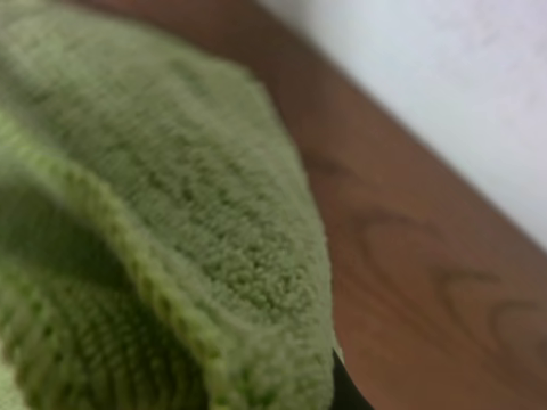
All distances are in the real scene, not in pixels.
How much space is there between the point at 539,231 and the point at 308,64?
1.131ft

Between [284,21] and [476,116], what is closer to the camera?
[284,21]

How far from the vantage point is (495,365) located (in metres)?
0.38

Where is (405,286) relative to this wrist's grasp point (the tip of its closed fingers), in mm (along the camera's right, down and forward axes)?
(114, 38, 227)

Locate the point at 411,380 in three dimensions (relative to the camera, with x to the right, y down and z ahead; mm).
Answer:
(123, 156, 321)

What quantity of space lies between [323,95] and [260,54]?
58 millimetres

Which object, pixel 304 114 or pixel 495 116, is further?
pixel 495 116

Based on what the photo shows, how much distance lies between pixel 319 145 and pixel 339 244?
7.9 centimetres

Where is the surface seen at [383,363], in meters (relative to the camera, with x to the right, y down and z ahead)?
(0.093, 0.134, 0.307)

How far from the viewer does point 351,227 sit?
0.30 meters

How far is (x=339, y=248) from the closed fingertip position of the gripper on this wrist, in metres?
0.20

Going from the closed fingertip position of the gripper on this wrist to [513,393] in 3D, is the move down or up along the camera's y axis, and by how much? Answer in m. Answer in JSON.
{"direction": "down", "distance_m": 0.169}

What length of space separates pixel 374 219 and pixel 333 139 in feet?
0.25

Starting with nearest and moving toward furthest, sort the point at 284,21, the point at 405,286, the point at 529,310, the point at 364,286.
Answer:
the point at 284,21 → the point at 364,286 → the point at 405,286 → the point at 529,310

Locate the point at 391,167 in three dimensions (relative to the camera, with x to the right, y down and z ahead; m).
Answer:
(0.103, -0.032, 0.319)

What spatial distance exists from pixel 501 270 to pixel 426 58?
9.65 inches

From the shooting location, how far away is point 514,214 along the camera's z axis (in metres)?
0.40

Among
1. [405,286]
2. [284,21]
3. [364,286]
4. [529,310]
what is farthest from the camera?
[529,310]

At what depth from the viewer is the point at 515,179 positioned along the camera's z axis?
0.36m

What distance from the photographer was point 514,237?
0.40 m

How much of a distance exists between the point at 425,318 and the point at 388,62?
0.23m

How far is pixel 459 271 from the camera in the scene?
1.163ft

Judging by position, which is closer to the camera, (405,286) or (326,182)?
(326,182)

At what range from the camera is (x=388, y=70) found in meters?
0.30

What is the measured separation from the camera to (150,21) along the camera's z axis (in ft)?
0.76

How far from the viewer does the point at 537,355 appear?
41.0 centimetres

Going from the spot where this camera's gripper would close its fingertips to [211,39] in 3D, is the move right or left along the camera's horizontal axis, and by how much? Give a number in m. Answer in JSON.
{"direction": "left", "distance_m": 0.043}
